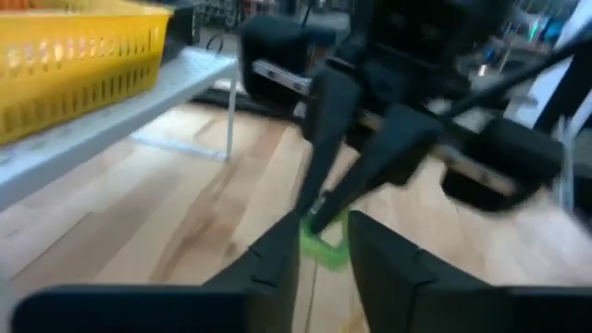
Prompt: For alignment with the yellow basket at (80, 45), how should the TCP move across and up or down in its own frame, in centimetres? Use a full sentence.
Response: The in-plane displacement from the gripper axis to the yellow basket at (80, 45) amounts to 12.5 centimetres left and 6.3 centimetres up.

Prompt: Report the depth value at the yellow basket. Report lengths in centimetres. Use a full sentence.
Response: The camera sees the yellow basket at a depth of 15.6 centimetres.

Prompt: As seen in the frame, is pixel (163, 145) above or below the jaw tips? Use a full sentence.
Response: Pixel (163, 145) appears above the jaw tips in the frame.

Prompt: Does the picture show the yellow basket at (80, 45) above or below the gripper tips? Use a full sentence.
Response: In the picture, the yellow basket at (80, 45) is above the gripper tips.

